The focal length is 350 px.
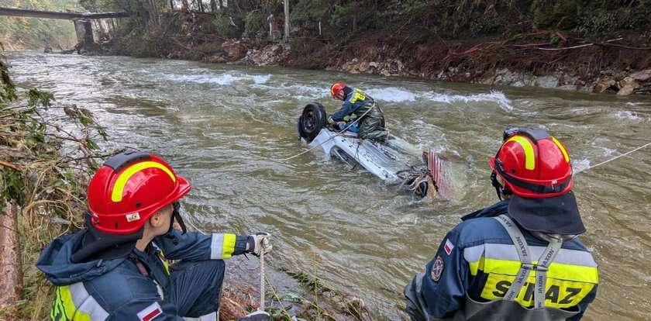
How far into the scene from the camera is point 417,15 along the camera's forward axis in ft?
53.0

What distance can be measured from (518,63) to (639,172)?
846 cm

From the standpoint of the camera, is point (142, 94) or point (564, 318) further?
point (142, 94)

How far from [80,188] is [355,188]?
324 cm

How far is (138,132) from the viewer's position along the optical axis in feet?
25.2

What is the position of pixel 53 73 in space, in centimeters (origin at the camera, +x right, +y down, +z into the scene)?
(-1332, -426, 1723)

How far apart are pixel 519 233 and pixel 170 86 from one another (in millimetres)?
14257

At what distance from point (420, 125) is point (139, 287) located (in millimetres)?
7350

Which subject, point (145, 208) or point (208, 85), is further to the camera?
point (208, 85)

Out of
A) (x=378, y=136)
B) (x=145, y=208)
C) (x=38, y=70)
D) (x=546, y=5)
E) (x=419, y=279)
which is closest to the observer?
(x=145, y=208)

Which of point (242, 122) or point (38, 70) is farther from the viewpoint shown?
point (38, 70)

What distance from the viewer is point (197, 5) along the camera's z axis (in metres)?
32.2

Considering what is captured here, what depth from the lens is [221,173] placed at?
5.66 meters

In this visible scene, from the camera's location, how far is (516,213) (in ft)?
4.61

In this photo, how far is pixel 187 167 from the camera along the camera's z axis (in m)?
5.87

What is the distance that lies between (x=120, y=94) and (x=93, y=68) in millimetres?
10322

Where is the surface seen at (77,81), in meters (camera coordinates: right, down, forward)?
(-10.38, -3.33, 14.78)

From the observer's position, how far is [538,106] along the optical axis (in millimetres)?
9195

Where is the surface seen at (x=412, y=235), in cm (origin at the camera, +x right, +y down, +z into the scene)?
(95, 82, 385)

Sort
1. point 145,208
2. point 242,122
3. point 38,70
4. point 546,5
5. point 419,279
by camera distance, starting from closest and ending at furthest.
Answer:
1. point 145,208
2. point 419,279
3. point 242,122
4. point 546,5
5. point 38,70

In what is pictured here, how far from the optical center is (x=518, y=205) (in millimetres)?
1430

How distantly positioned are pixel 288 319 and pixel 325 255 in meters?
1.33

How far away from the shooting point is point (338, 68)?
60.5 feet
